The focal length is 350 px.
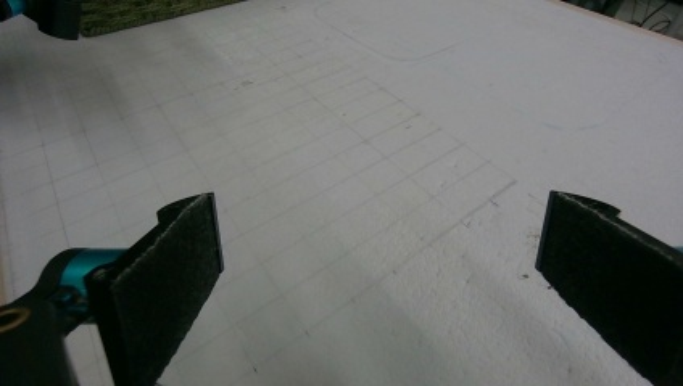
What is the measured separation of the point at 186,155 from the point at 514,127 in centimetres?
21.2

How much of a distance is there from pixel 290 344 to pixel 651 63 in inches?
14.05

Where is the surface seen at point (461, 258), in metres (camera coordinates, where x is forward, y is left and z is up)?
(0.167, -0.057, -0.031)

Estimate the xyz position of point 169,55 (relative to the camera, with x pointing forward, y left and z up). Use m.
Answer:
(0.295, 0.145, 0.117)

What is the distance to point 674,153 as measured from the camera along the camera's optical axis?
0.216 meters

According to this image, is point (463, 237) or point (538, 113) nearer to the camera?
point (463, 237)

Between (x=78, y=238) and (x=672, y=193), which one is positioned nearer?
(x=78, y=238)

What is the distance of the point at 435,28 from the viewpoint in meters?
0.333

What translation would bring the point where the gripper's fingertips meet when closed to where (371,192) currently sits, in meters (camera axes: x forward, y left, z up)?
(0.082, -0.008, 0.007)

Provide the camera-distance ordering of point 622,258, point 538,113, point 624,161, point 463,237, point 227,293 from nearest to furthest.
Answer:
point 622,258
point 227,293
point 463,237
point 624,161
point 538,113

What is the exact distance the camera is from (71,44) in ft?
1.016

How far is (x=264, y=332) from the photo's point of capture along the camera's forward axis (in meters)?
0.143

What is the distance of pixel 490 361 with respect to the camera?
0.136 metres

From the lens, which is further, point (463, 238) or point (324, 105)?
point (324, 105)

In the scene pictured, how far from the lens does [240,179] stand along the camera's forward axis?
0.200 metres

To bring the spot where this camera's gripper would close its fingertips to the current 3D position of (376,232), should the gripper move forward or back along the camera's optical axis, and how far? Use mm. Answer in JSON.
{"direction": "forward", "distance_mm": 64}

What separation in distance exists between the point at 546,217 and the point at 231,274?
0.424ft

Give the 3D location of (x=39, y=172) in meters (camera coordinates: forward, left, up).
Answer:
(0.204, 0.177, 0.012)

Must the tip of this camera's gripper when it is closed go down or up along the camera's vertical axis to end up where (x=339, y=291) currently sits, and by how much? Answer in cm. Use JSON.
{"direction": "down", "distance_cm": 3.8}

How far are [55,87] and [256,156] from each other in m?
0.182

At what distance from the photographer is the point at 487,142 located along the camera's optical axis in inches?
8.77

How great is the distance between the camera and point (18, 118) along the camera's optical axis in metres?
0.239

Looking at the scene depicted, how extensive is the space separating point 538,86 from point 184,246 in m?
0.282

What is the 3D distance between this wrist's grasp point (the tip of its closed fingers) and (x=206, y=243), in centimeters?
5.0

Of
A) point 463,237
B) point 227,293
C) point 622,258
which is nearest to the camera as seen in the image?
point 622,258

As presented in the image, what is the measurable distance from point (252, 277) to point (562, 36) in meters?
0.347

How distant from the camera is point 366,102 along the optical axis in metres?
0.251
